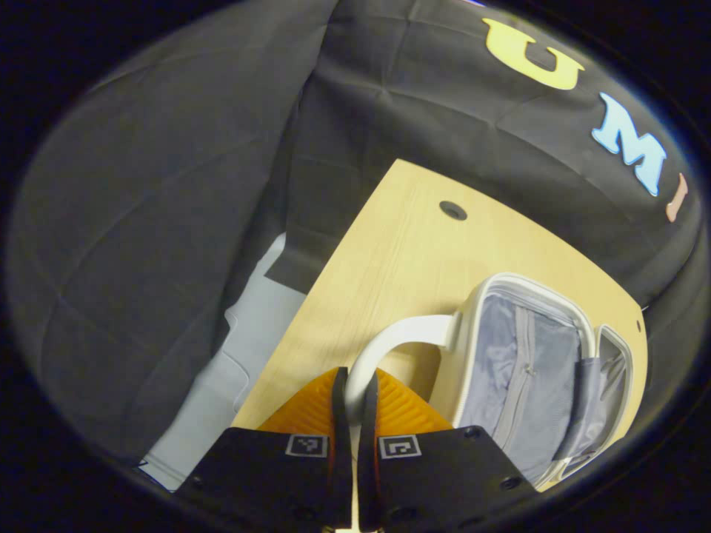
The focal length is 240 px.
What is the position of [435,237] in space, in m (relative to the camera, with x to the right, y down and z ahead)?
(0.129, -0.054, 0.366)

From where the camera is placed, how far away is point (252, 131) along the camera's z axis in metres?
0.557

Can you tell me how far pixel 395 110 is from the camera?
23.90 inches

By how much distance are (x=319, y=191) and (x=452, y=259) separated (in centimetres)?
74.5

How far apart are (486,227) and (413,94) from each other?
1.810 feet

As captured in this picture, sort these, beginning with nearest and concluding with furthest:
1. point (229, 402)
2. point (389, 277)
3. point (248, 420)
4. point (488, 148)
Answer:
point (248, 420), point (389, 277), point (488, 148), point (229, 402)

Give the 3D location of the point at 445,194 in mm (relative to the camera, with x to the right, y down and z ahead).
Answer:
(193, -177, 462)

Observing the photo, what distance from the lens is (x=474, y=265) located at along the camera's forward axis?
34.2 centimetres

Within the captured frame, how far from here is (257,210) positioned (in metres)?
0.813

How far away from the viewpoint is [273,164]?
29.92 inches

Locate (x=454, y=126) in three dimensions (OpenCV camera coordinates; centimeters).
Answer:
(30.7, -49.7, 57.1)

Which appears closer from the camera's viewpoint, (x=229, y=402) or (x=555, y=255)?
(x=555, y=255)

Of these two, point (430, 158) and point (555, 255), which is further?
point (430, 158)

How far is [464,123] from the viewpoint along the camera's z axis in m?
0.549

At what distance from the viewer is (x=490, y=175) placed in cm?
62.2

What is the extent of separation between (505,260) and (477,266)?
0.260 feet

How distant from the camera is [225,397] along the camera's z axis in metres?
0.746

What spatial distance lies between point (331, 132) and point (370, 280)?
746 mm

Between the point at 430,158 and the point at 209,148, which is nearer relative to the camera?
the point at 209,148

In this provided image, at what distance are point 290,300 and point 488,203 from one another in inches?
37.93

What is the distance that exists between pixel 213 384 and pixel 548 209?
1516 mm

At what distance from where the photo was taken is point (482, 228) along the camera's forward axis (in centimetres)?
41.0

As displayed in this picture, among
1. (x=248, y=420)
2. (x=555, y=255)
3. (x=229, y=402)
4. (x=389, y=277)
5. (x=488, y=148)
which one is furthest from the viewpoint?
(x=229, y=402)
